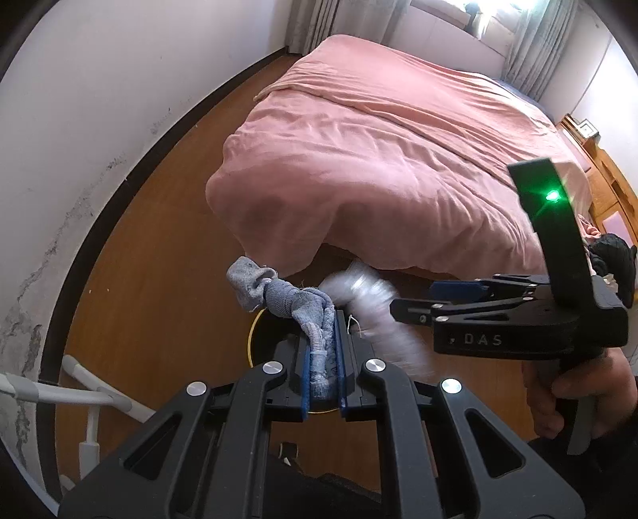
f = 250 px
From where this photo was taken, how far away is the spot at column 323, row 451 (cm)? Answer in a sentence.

Along the camera's viewing axis, the spot at column 323, row 451 is 51cm out.

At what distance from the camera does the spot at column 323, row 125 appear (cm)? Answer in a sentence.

In camera coordinates, the spot at column 323, row 125 has a depth of 46cm.

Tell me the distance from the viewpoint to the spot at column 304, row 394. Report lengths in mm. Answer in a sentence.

The depth of the spot at column 304, row 394 is 69mm.

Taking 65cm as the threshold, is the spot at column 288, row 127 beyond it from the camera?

No

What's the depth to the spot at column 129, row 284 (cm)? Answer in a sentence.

In this image, the depth of the spot at column 129, row 284 is roughly 60cm.

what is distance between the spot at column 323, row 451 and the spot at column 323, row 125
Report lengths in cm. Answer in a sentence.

The straight-line distance between the spot at column 323, row 451 and the spot at column 323, row 125 is 80cm.

